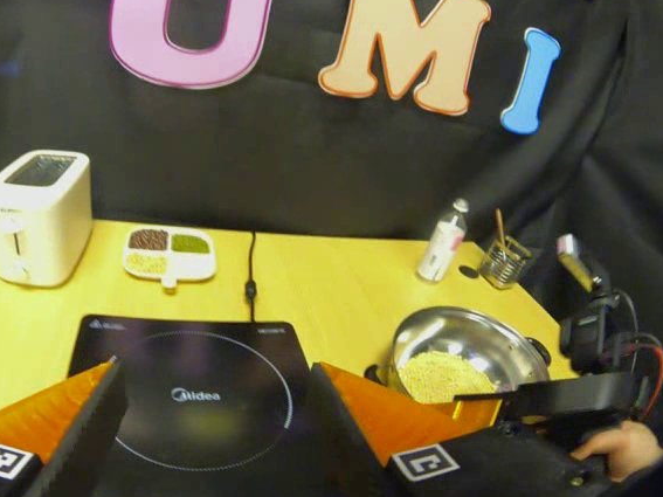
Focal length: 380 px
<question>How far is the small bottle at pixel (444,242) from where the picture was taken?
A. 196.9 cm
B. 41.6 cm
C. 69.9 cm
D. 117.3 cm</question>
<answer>C. 69.9 cm</answer>
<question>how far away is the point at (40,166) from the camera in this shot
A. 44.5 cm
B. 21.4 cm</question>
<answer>A. 44.5 cm</answer>
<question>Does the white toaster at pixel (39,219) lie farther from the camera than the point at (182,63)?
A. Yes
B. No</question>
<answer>B. No</answer>
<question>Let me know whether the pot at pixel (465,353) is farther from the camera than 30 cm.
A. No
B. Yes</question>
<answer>B. Yes</answer>
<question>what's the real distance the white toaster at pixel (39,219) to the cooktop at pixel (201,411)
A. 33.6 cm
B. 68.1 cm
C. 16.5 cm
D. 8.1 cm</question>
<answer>A. 33.6 cm</answer>
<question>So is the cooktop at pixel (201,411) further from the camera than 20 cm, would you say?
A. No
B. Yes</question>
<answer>B. Yes</answer>
